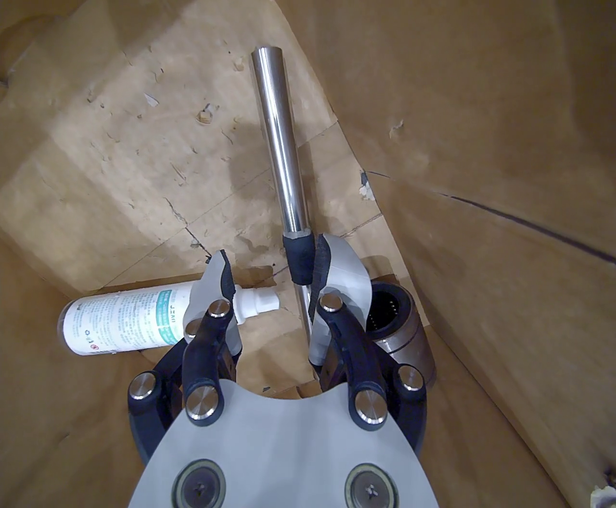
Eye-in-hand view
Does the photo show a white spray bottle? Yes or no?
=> Yes.
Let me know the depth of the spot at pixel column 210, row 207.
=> About 14.0 centimetres.
